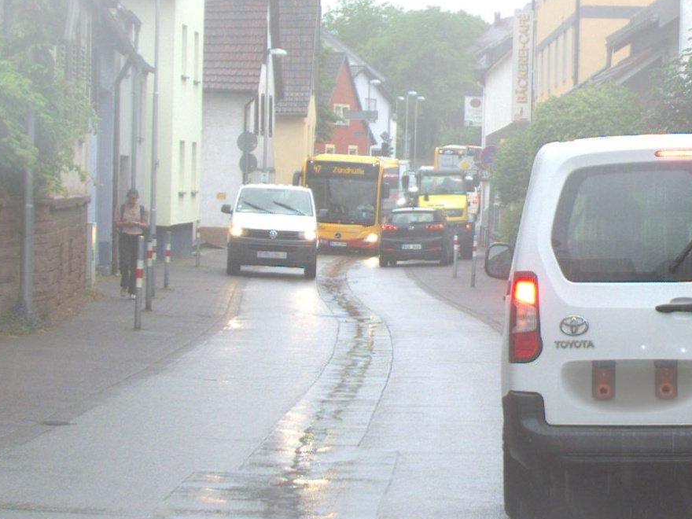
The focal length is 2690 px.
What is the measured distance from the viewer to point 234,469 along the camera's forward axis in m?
15.1

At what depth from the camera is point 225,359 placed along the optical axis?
81.9ft

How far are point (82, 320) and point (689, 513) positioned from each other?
18799 millimetres

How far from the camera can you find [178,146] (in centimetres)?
6331

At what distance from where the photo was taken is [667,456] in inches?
464

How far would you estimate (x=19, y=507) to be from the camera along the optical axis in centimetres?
1281

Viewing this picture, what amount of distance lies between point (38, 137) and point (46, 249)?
1.32m

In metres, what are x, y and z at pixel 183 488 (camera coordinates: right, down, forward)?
(-0.83, 1.17, 13.88)

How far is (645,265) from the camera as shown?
11.9m

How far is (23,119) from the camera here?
27176mm

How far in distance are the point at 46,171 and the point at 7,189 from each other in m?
0.52

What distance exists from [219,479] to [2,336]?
12.2 m

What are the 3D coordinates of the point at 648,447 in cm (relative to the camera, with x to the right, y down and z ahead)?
(133, 82, 1180)

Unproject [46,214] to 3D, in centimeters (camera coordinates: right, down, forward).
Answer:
(-312, -47, 2816)

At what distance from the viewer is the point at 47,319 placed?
2783cm

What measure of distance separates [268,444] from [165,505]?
11.6 feet

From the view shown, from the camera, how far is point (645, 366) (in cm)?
1189
